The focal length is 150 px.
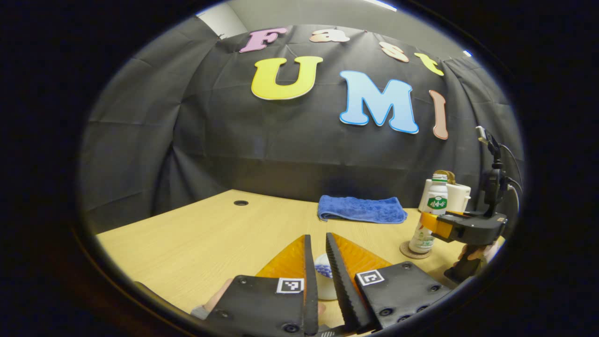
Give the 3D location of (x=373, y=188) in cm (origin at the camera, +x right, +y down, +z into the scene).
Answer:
(31.5, 8.9, 57.6)

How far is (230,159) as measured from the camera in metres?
0.659

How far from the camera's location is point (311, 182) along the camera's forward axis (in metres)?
0.631

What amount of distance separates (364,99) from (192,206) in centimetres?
83.1

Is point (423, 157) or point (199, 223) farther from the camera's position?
point (423, 157)

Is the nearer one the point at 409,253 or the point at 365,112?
the point at 409,253

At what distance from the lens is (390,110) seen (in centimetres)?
49.6

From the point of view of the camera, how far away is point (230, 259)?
21.1cm

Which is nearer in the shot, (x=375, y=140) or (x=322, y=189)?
(x=375, y=140)

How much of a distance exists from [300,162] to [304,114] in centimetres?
23.4

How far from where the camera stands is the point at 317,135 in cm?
59.2

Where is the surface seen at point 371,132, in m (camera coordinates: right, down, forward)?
(0.294, -0.174, 0.542)

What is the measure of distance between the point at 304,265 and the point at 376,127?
2.015 ft

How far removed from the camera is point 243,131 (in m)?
0.630

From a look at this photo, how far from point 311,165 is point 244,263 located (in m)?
0.483

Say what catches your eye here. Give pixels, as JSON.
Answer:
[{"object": "teapot lid", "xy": [323, 272]}]

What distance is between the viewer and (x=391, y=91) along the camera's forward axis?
483 millimetres

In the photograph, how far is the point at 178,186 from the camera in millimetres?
659
